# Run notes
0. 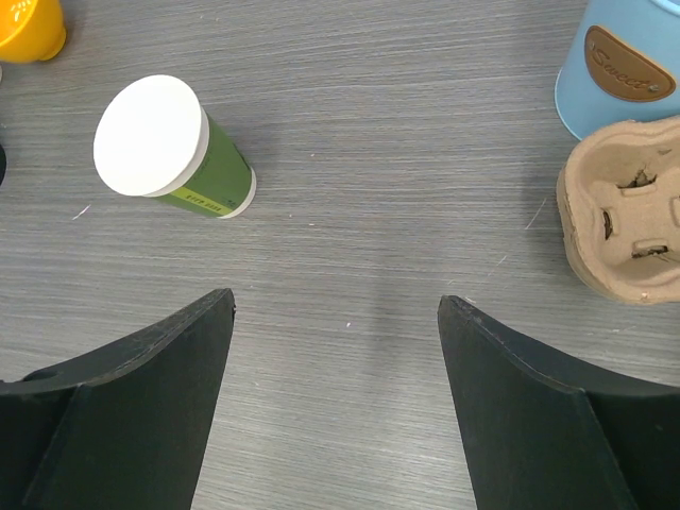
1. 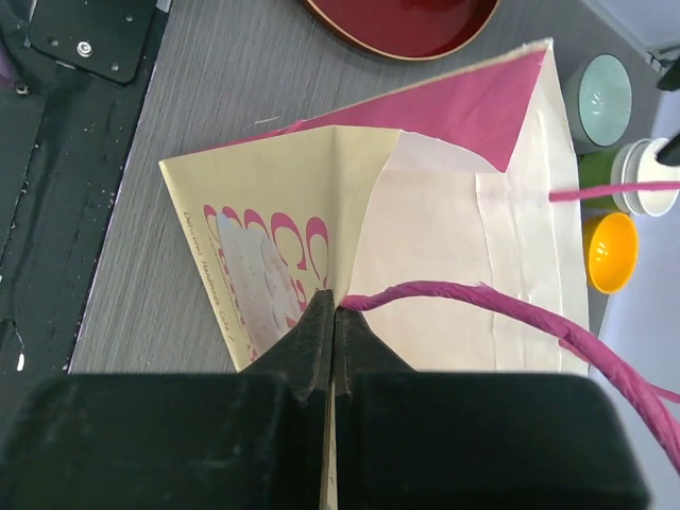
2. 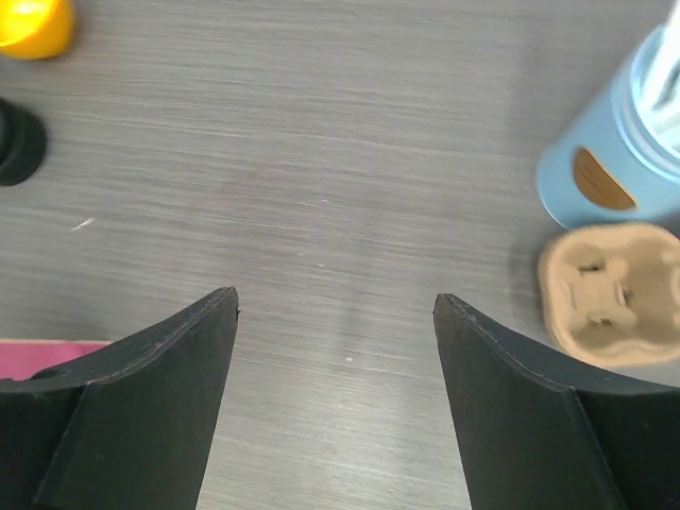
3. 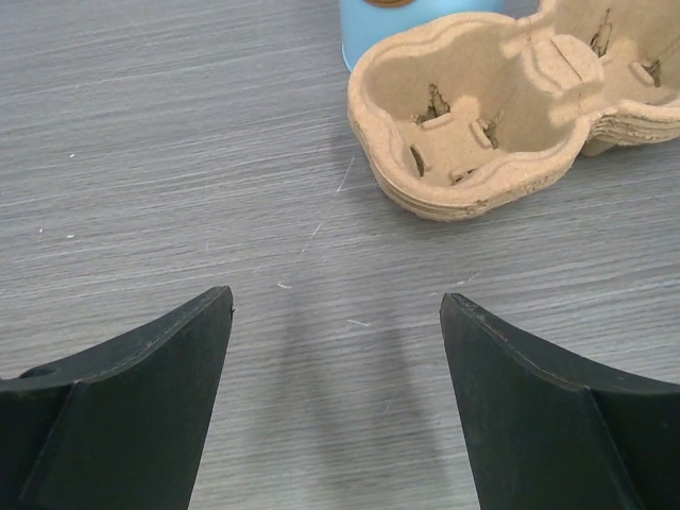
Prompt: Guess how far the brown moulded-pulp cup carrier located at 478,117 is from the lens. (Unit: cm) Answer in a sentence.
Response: The brown moulded-pulp cup carrier located at 478,117 sits about 24.2 cm away.

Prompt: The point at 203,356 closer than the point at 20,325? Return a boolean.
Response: True

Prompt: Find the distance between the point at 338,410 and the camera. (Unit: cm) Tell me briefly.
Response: Looks like 20.7 cm.

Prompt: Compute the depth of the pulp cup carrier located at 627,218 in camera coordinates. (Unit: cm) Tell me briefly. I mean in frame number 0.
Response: Roughly 26.8 cm.

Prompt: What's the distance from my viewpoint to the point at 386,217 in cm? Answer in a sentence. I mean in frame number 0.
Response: I'd estimate 34.1 cm.

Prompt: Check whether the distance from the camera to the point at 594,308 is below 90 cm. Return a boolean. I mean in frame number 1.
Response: True

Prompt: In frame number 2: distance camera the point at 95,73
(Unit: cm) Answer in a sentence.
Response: The point at 95,73 sits about 46.4 cm away.

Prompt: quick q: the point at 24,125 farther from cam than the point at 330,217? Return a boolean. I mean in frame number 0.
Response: True

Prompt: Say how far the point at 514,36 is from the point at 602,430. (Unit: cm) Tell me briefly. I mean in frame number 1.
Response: Straight line: 58.7 cm.

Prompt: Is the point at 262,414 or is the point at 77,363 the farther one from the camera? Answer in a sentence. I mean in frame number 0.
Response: The point at 262,414 sits farther back.

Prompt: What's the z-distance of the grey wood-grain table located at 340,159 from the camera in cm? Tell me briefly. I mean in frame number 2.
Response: Close to 41.4 cm.

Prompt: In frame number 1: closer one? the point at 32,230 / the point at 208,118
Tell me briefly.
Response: Closer: the point at 32,230

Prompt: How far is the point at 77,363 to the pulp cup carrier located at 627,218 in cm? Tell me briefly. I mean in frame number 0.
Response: About 30.5 cm, straight-line.

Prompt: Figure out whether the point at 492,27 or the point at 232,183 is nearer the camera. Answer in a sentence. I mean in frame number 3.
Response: That's the point at 492,27.

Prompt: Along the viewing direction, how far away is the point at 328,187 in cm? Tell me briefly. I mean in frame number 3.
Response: 25.9 cm.

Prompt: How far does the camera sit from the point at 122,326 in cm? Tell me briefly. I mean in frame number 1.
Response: Looks like 34.8 cm.

